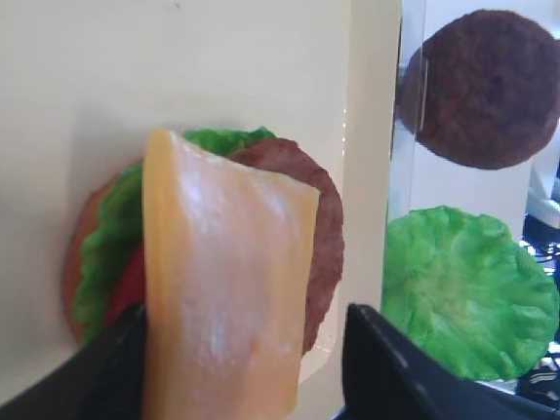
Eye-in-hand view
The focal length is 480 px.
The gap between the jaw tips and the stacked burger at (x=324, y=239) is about 7.4 cm.
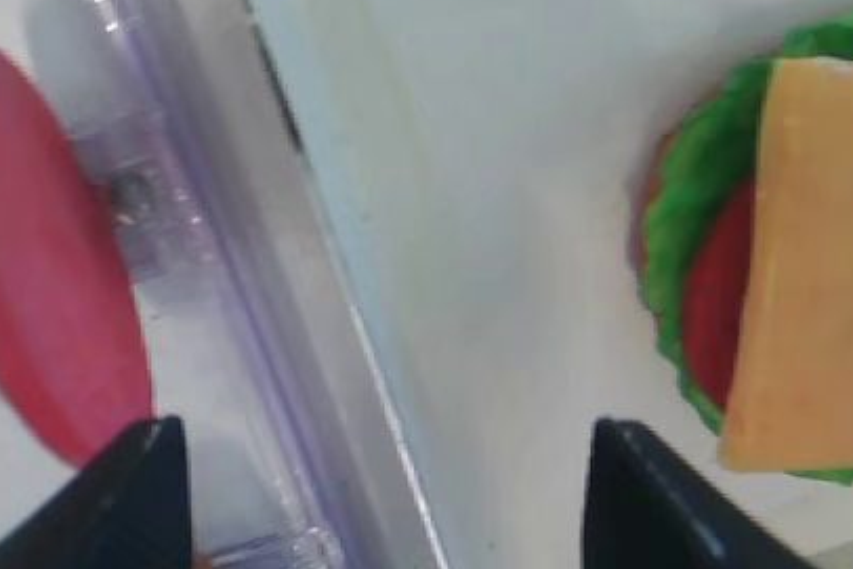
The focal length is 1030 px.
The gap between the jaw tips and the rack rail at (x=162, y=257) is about 13.1 cm.
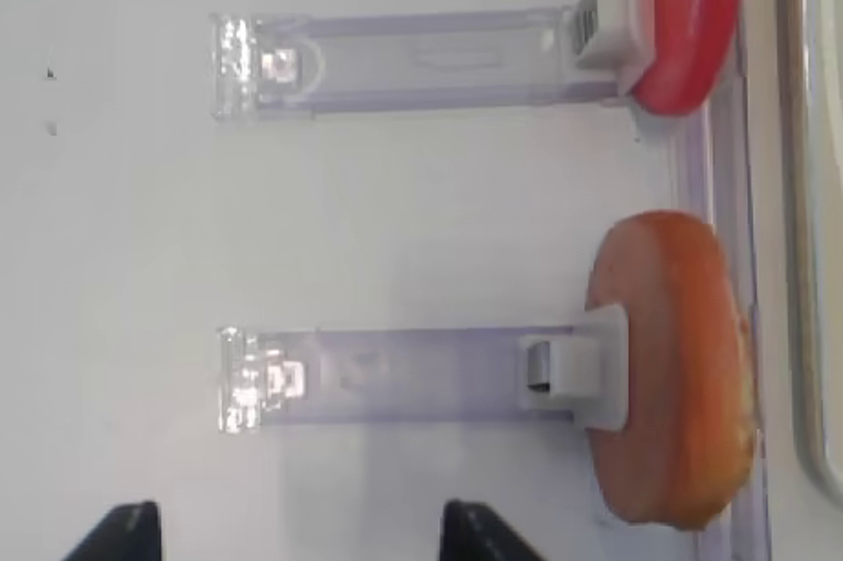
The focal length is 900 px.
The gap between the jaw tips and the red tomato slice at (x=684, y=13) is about 21.7 cm.
